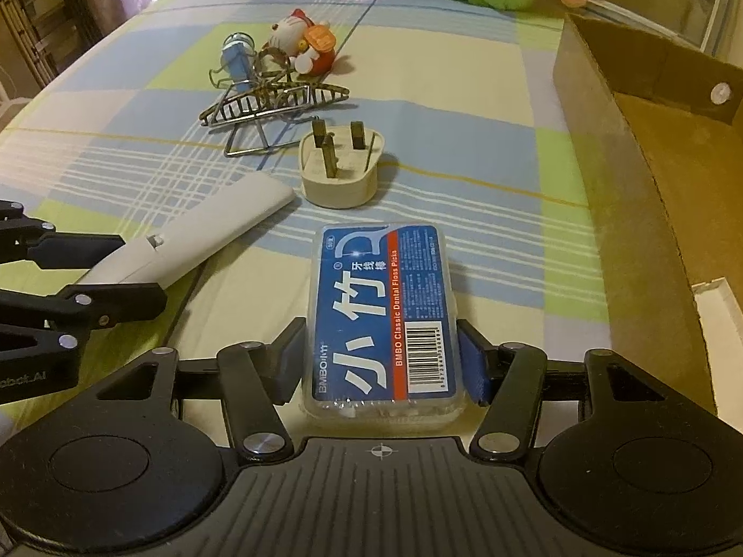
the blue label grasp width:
4.3 centimetres
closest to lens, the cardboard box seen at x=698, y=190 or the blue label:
the blue label
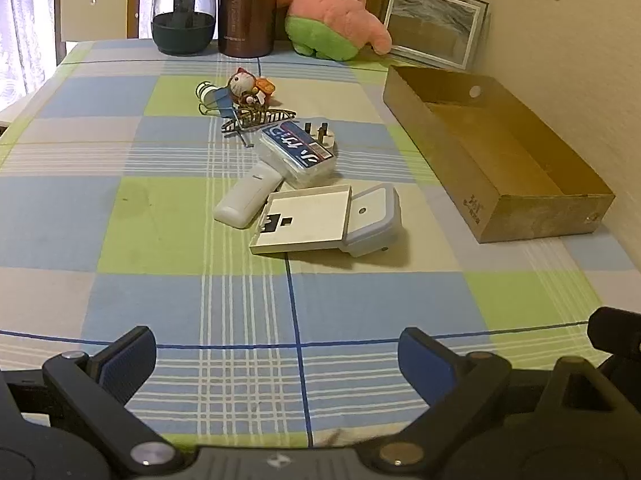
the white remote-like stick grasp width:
3.7 centimetres
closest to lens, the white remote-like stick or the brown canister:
the white remote-like stick
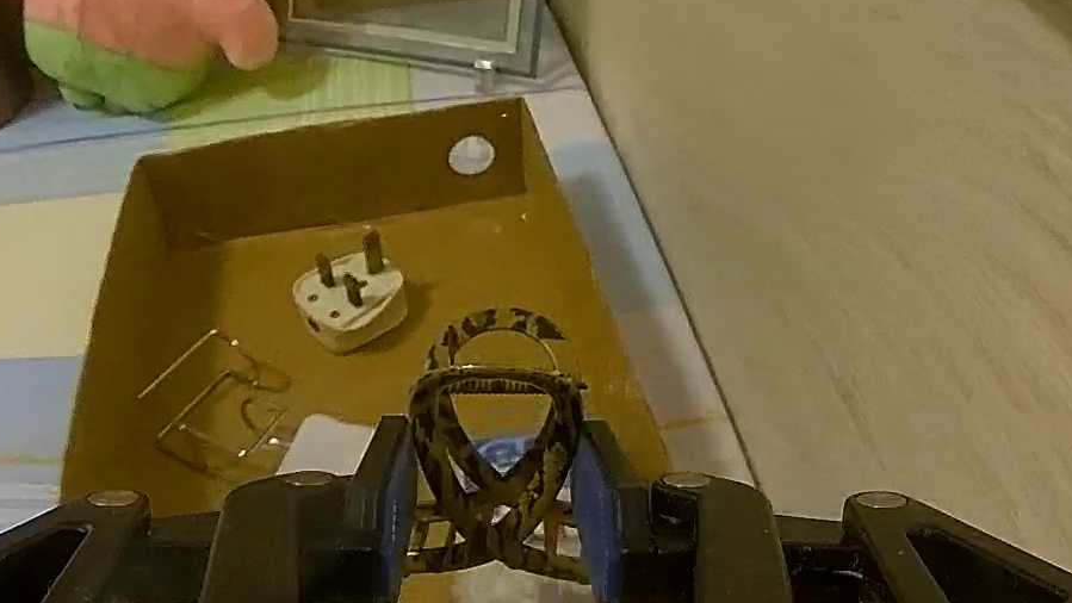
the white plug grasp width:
5.2 centimetres
